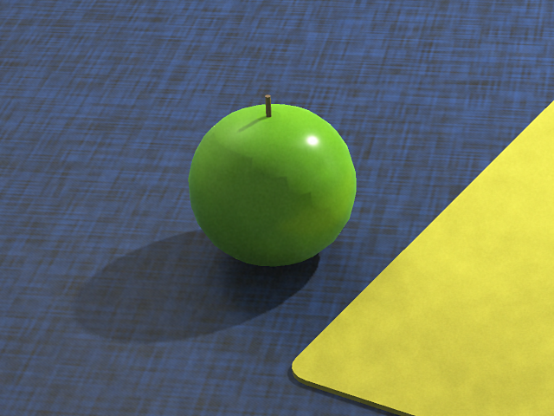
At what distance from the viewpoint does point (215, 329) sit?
0.806 m

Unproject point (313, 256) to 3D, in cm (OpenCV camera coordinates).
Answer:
(1.7, 2.2, 84.1)

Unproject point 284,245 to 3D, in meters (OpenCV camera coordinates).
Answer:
(0.003, 0.017, 0.816)

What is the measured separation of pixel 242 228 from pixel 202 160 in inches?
1.45

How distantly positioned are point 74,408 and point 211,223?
11.3cm

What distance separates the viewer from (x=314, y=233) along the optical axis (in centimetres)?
81.7

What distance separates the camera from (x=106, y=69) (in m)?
1.035

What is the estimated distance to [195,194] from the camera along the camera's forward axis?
82.7cm

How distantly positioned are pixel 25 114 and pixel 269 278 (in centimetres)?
21.8

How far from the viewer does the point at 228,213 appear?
81.1 cm

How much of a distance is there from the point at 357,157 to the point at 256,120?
4.91 inches

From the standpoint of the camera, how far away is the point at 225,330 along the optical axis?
80.5 centimetres

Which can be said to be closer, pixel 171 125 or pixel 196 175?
pixel 196 175

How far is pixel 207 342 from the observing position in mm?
797

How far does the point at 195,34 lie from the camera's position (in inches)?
42.15

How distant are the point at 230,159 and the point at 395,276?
0.094 metres

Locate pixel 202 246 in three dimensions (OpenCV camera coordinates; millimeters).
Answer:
(-35, 18, 866)

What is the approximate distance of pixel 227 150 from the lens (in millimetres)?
814

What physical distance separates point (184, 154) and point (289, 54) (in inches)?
4.99

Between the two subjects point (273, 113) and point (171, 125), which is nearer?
point (273, 113)
